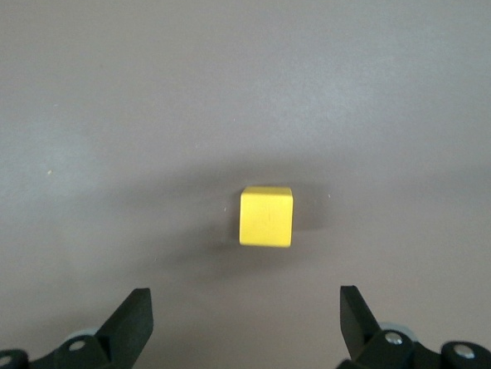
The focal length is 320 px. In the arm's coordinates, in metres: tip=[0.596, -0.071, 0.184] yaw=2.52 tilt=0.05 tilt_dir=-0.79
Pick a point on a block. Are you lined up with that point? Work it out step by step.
Block: pixel (267, 218)
Going straight down, the gripper lands at: (263, 221)
Offset right in the image ≈ 0.003 m
Offset up in the image ≈ 0.004 m
Image right, in the arm's axes = (cos(yaw), sin(yaw)) = (cos(2.52), sin(2.52)) = (-0.813, 0.582)
Image up, in the arm's axes = (-sin(yaw), cos(yaw)) = (-0.582, -0.813)
Move = offset right × image right + offset up × image up = 0.003 × (-0.813, 0.582) + 0.004 × (-0.582, -0.813) = (-0.005, -0.002) m
Target = tip + move = (0.596, -0.071) + (-0.005, -0.002) = (0.591, -0.073) m
Distance to move = √((-0.005)² + (-0.002)²) = 0.005 m
Lined up (within 0.02 m)? 0.005 < 0.02, so yes
